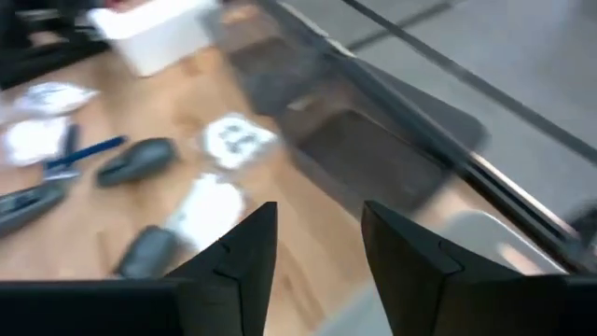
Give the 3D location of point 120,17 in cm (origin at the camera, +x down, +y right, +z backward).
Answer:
(-27.1, -32.0, -55.1)

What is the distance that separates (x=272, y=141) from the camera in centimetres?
41.6

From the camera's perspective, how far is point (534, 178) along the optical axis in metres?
1.251

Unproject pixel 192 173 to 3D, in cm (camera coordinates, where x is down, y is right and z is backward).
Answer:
(1.0, -13.7, -40.3)

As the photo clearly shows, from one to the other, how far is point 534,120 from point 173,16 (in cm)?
164.9

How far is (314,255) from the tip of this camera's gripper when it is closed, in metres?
0.228

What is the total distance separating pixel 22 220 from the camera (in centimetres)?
36.9

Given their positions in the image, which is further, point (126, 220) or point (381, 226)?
point (126, 220)

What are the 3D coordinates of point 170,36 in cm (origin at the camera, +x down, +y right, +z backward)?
(-21.5, -21.0, -50.6)

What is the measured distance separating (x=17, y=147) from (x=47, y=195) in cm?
12.4

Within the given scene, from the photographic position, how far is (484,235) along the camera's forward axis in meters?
0.252

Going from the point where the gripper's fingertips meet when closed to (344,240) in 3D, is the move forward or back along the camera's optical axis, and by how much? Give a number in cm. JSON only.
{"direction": "forward", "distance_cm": 22.0}

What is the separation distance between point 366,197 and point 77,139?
438mm

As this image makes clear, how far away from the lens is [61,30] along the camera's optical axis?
1.896ft

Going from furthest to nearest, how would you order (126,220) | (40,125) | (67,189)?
(40,125)
(67,189)
(126,220)

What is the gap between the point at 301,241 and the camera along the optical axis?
334 mm

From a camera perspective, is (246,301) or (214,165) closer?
(246,301)

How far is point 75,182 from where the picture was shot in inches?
16.34

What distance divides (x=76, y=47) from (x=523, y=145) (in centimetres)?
165.0

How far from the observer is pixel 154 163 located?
0.380 m

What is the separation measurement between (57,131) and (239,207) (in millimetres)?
341

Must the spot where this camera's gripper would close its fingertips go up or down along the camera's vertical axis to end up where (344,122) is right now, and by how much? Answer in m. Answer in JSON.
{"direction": "up", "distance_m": 0.077}

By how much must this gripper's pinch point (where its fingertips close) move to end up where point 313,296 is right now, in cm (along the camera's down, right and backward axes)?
(11.1, 0.7, -19.1)

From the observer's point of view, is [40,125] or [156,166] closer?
[156,166]

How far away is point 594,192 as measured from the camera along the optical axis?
3.900ft

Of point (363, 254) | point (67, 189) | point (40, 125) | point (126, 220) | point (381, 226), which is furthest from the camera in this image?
point (40, 125)

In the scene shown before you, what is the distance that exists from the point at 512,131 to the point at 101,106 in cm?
161.8
